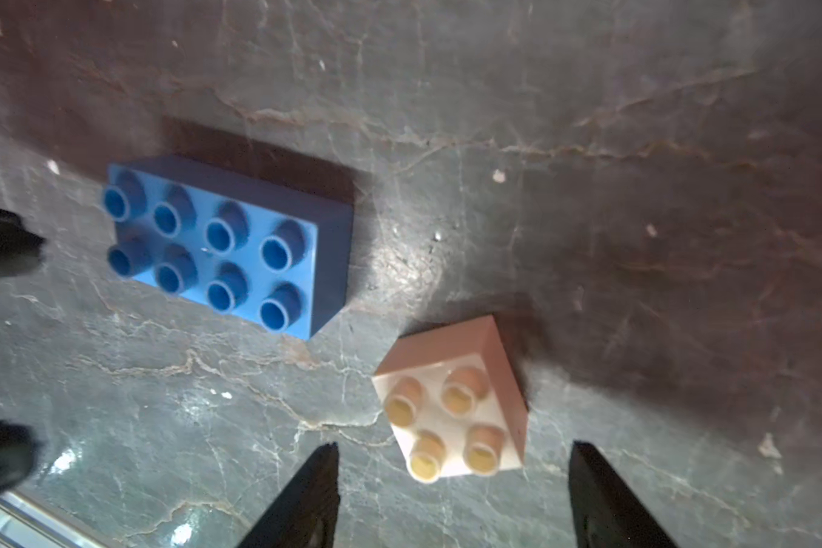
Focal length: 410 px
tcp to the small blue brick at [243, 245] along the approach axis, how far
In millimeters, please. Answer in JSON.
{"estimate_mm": 30}

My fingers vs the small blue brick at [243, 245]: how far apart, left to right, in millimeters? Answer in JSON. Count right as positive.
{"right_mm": -53}

